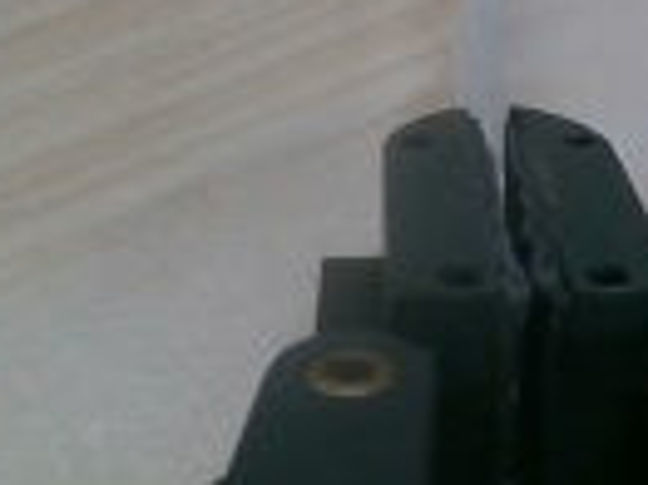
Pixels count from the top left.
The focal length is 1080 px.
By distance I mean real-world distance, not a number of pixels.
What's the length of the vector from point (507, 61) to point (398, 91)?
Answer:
approx. 1.4 cm
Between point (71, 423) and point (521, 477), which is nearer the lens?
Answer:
point (521, 477)
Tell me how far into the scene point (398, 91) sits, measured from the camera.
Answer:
approx. 12.4 cm
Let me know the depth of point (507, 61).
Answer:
approx. 12.6 cm
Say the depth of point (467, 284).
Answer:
approx. 7.9 cm
